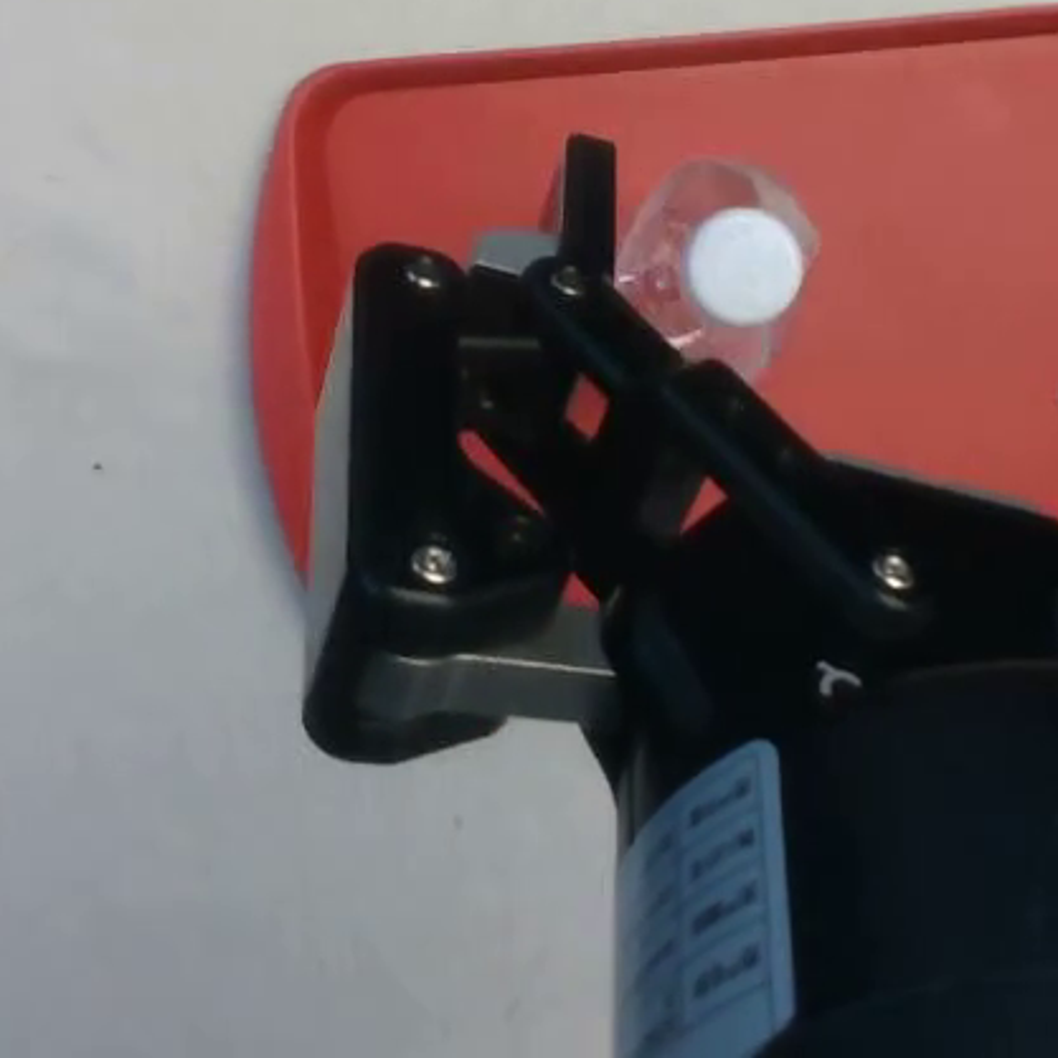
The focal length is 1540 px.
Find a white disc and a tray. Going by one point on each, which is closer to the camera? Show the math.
White disc: at (747, 267), depth ≈ 41.6 cm
Tray: at (993, 171), depth ≈ 64.2 cm
Compare the depths: 41.6 < 64.2
Closer to the camera: white disc
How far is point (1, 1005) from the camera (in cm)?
63.7
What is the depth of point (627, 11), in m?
0.624
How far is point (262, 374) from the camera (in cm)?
60.4
